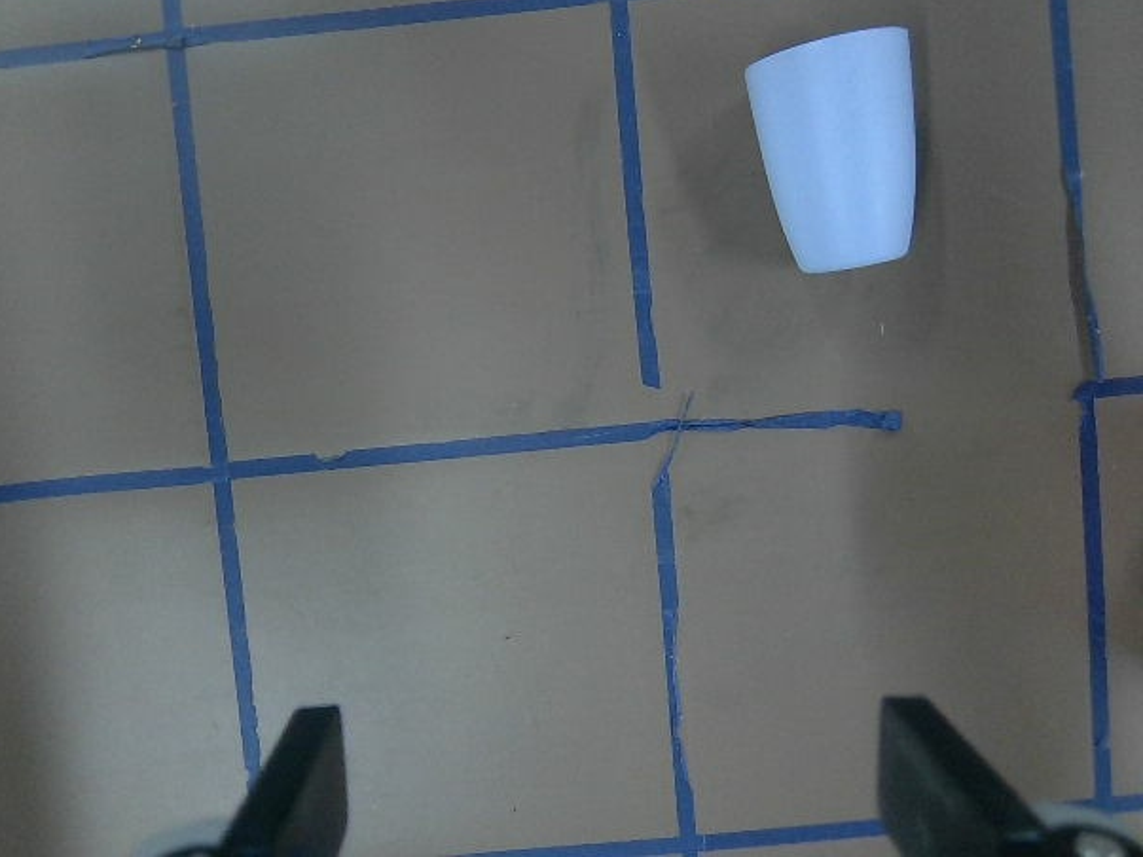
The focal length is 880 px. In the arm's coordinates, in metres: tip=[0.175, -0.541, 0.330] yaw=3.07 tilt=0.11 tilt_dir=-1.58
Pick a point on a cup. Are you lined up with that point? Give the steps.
Cup: at (833, 107)
Going straight down, the gripper lands at: (572, 511)
Error right in the picture: about 0.124 m
Error up in the picture: about 0.194 m
Picture right, in the arm's axes = (cos(yaw), sin(yaw)) = (cos(3.07), sin(3.07)) = (-0.997, 0.072)
Picture up, in the arm's axes = (-sin(yaw), cos(yaw)) = (-0.072, -0.997)
Move = error right * picture right + error up * picture up = 0.124 * (-0.997, 0.072) + 0.194 * (-0.072, -0.997) = (-0.138, -0.184) m
Goal = tip + move = (0.175, -0.541) + (-0.138, -0.184) = (0.037, -0.725) m
Distance to move = sqrt((-0.138)^2 + (-0.184)^2) = 0.230 m
Lined up (within 0.02 m)? 0.230 >= 0.02, so no
